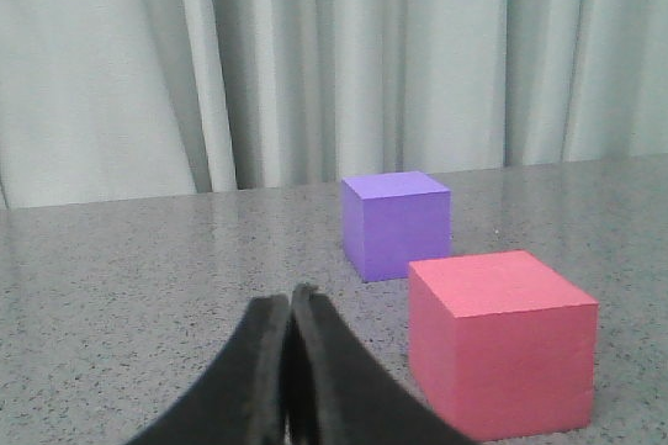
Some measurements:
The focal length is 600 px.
gripper opening for the pink-red cube - 8 cm
camera-to-pink-red cube distance - 24 cm
